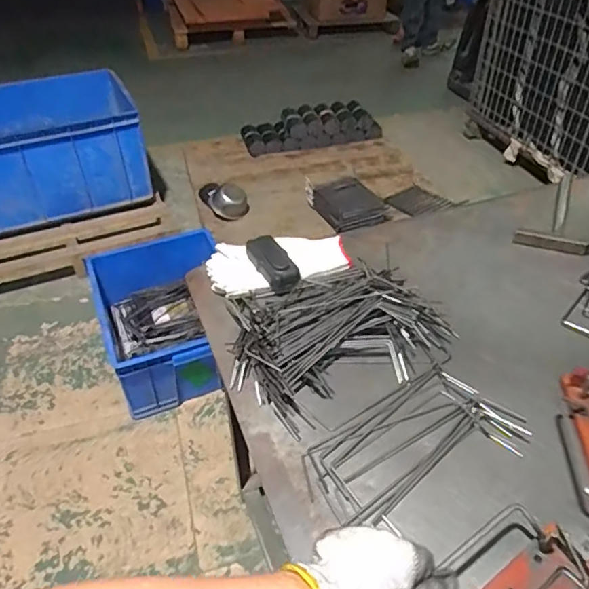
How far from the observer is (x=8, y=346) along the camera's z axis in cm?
171.1

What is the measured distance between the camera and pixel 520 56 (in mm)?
2336

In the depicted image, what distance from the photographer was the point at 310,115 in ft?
8.031

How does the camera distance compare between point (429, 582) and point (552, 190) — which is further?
point (552, 190)

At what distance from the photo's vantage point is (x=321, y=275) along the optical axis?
798 mm

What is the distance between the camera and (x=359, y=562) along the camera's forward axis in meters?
0.404

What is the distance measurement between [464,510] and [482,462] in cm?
6.1

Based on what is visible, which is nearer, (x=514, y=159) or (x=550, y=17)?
(x=550, y=17)

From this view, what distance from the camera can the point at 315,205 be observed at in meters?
2.038

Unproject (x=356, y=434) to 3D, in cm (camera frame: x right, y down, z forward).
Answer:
(7.1, 16.0, 59.8)

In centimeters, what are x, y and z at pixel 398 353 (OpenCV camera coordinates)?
(13.3, 7.5, 67.0)

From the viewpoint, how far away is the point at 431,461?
0.568 meters

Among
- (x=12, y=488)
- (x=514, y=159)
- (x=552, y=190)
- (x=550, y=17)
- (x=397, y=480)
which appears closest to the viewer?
(x=397, y=480)

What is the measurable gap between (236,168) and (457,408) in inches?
76.95

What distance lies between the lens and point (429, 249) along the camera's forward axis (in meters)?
0.883

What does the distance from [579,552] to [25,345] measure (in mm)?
1700

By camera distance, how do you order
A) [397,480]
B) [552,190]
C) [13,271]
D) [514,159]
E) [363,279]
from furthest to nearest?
[514,159], [13,271], [552,190], [363,279], [397,480]

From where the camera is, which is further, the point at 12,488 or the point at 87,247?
the point at 87,247

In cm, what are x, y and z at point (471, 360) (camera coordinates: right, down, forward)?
(22.7, 8.5, 67.4)

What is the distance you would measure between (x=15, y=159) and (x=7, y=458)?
103.7cm

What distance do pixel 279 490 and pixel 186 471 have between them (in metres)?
0.876

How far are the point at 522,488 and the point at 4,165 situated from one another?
1939 mm

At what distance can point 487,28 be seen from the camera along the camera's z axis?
8.122 feet
